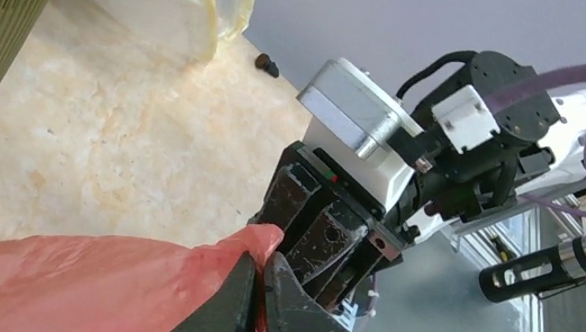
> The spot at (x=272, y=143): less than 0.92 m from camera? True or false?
true
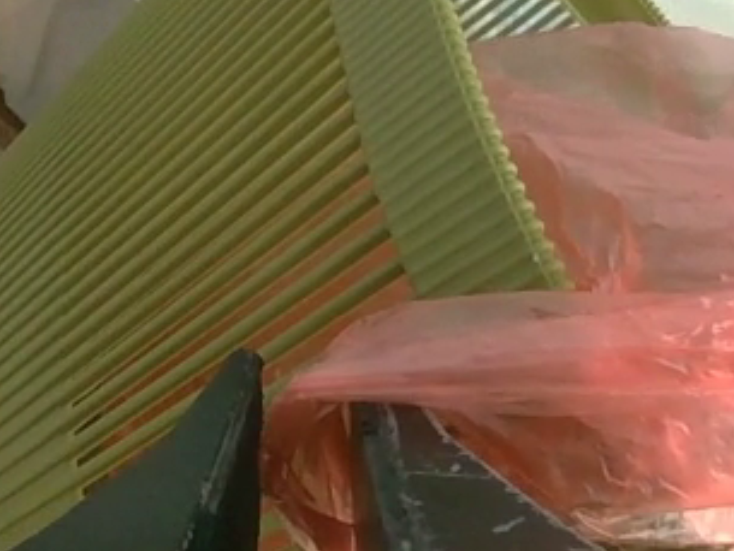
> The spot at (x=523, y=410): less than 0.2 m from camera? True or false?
true
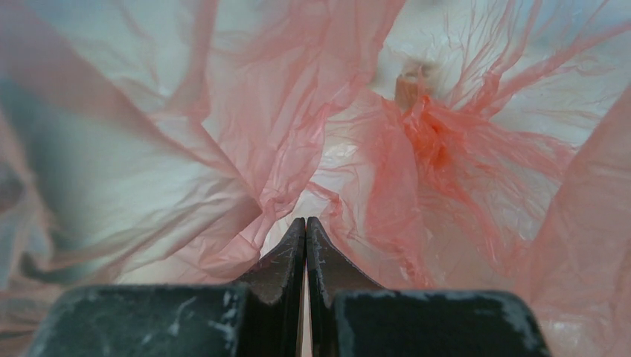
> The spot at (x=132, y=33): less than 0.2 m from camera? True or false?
false
